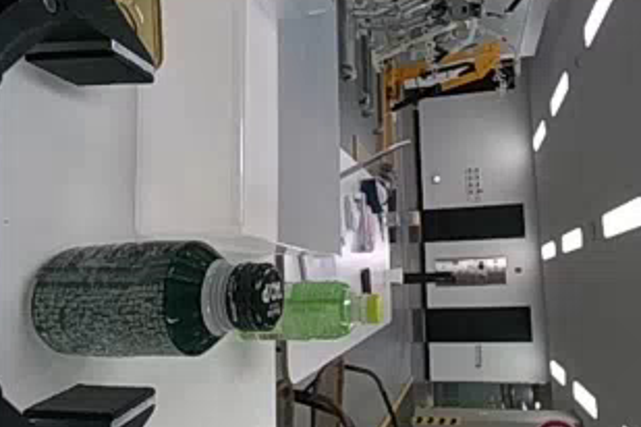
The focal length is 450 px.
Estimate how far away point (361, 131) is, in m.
4.356
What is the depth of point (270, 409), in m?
0.538
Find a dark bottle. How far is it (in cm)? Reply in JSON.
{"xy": [137, 299], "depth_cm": 22.9}
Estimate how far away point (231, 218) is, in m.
0.300
